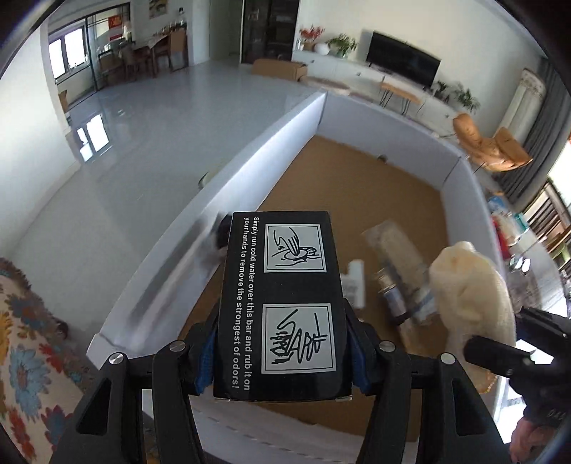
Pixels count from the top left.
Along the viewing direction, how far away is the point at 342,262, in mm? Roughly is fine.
237
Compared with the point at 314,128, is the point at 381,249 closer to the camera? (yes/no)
yes
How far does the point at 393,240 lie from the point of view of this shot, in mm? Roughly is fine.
259
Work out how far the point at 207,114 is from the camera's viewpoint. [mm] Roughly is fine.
1635
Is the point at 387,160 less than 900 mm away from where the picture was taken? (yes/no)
yes
